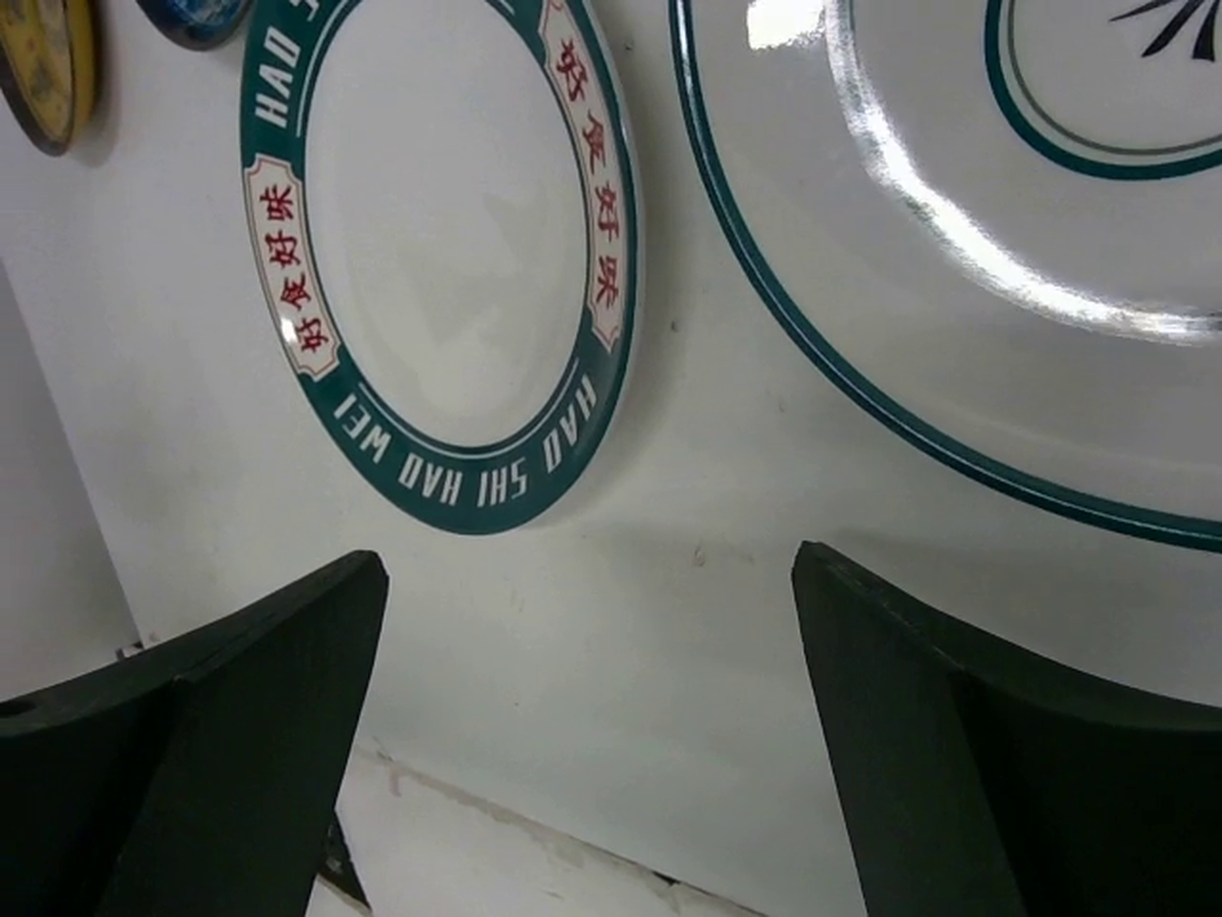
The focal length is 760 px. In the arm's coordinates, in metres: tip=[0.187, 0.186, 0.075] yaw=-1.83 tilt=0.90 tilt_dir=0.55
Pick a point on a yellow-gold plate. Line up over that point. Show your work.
Yellow-gold plate: at (48, 67)
Spot straight below the gripper: (731, 495)
Gap right in the picture ~ -0.420 m
Gap up in the picture ~ 0.149 m
Picture right, in the arm's axes = (cos(yaw), sin(yaw)) = (cos(-1.83), sin(-1.83)) = (-0.256, -0.967)
Picture up, in the arm's axes = (-sin(yaw), cos(yaw)) = (0.967, -0.256)
Move = gap right * picture right + gap up * picture up = -0.420 * (-0.256, -0.967) + 0.149 * (0.967, -0.256) = (0.252, 0.368) m
New position = tip + move = (0.187, 0.186) + (0.252, 0.368) = (0.439, 0.554) m
Length of the move = sqrt(0.252**2 + 0.368**2) = 0.446 m
Lined up to begin with (within 0.02 m)? 0.446 >= 0.02, so no
